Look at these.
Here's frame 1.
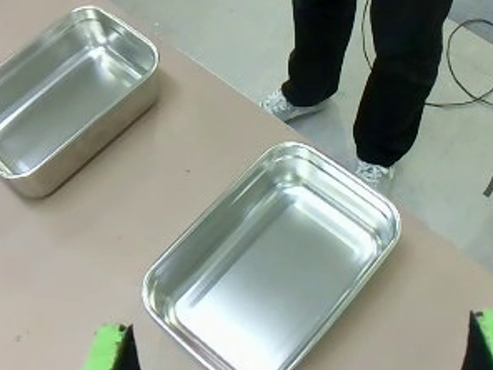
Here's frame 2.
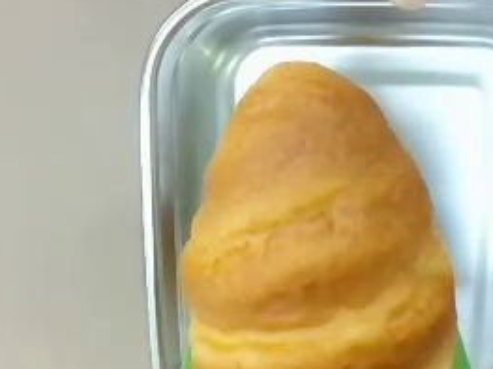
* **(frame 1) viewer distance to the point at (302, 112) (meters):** 1.6
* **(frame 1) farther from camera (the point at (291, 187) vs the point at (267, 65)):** point at (267, 65)
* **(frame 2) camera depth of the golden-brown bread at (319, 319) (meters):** 0.1
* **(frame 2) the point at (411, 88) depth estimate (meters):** 0.2
